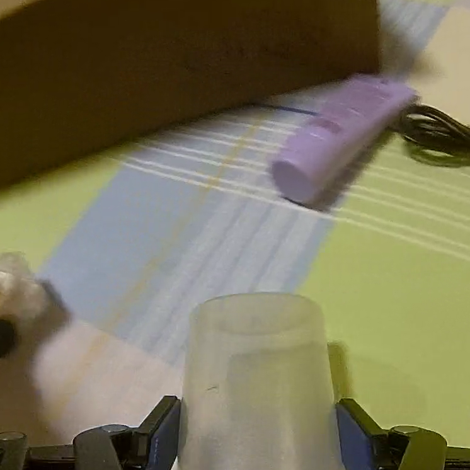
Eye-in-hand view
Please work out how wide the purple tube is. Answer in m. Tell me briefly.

0.030 m wide.

